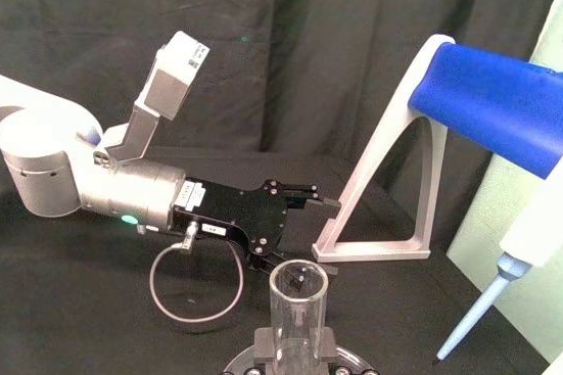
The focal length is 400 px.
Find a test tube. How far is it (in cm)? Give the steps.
Pixel: (299, 281)
Edge pixels: (274, 340), (320, 340)
Apparent size = 320 - 274 = 46 px
Actual size ~ 1.5 cm
Distance from the camera = focal length * actual size / apparent size = 400 * 1.5 / 46 = 13.0 cm
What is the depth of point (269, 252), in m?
0.334
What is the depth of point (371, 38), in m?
0.734
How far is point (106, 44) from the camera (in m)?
0.689
